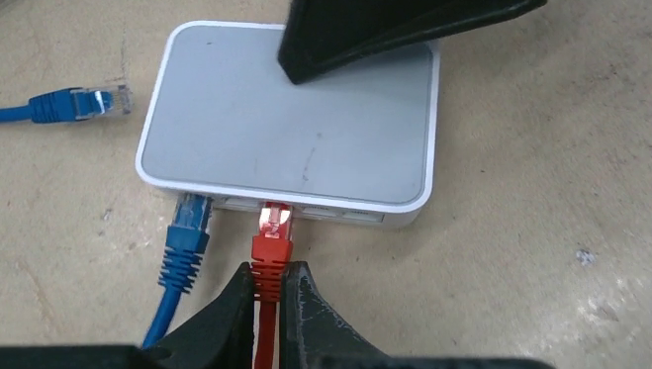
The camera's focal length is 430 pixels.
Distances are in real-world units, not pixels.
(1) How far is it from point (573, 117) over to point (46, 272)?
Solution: 8.8 inches
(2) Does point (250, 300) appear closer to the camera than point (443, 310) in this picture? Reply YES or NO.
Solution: YES
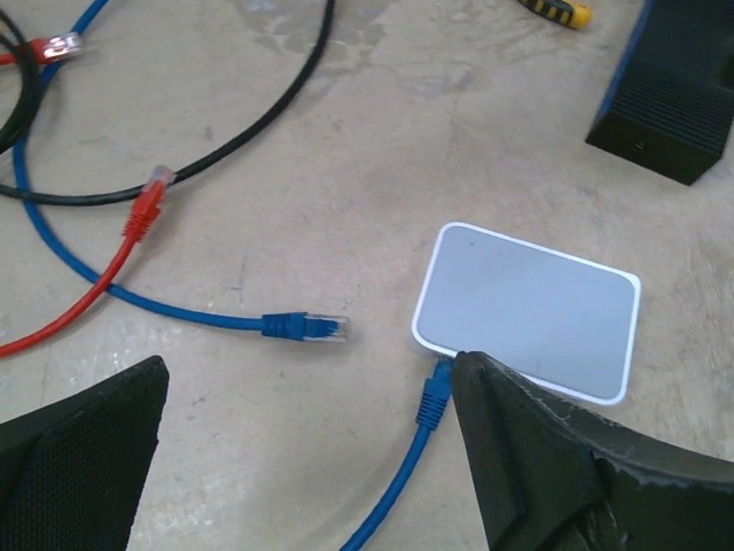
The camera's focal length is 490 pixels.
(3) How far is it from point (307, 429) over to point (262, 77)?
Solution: 8.6 inches
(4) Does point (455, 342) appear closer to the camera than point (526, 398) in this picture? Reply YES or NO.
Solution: NO
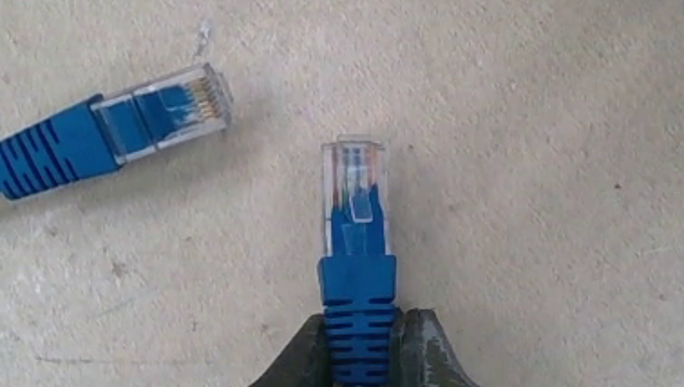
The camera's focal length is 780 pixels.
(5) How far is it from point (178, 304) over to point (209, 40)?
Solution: 2.1 inches
